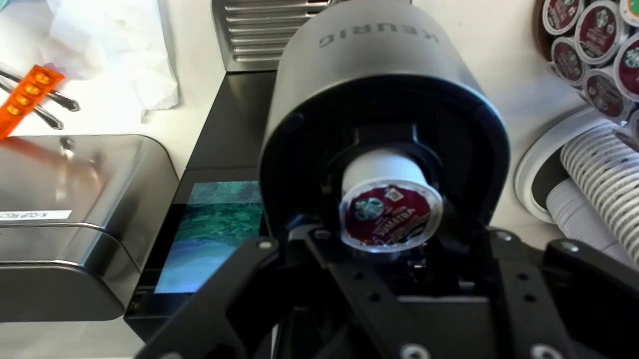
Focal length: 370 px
Prompt: What's the distance from my viewpoint to the pod at 387,216? Answer in a sentence.
Response: The distance between the camera and the pod at 387,216 comes out to 0.151 meters.

Prompt: What's the distance from my viewpoint to pixel 431,60? Answer in a sentence.
Response: The distance between the camera and pixel 431,60 comes out to 0.151 meters.

Prompt: What's the distance from my viewpoint to pixel 130,278? Answer in a sentence.
Response: The distance between the camera and pixel 130,278 comes out to 0.430 meters.

Prompt: What's the distance from my viewpoint to pixel 57,319? Answer in a sentence.
Response: The distance between the camera and pixel 57,319 comes out to 0.427 meters.

Prompt: What's the distance from my viewpoint to pixel 253,111? Answer in a sentence.
Response: The distance between the camera and pixel 253,111 comes out to 0.345 meters.

Prompt: What's the distance from my viewpoint to pixel 479,91? Answer in a sentence.
Response: The distance between the camera and pixel 479,91 comes out to 0.147 meters.

